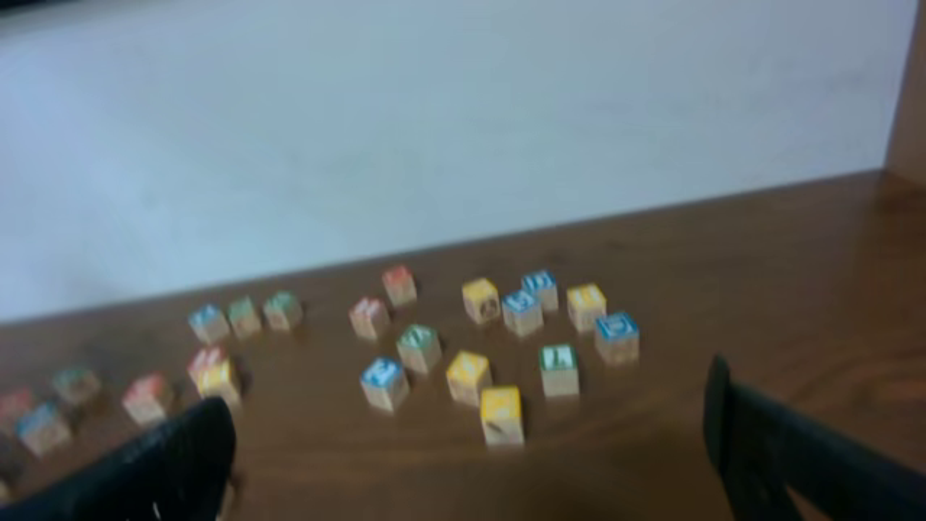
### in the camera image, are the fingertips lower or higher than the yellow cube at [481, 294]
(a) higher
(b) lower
(b)

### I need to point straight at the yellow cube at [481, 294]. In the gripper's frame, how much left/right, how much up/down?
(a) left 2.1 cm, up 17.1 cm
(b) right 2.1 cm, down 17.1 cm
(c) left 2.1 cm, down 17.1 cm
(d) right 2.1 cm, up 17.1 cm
(b)

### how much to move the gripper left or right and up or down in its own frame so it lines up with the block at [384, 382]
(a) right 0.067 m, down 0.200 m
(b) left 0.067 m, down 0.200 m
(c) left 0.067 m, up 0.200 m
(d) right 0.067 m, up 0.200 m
(b)

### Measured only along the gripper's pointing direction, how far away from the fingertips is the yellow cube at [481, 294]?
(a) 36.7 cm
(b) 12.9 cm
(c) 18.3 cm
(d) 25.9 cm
(a)

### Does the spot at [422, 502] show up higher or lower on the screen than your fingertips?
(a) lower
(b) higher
(a)

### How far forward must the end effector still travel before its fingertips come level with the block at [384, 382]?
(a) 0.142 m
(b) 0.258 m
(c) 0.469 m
(b)

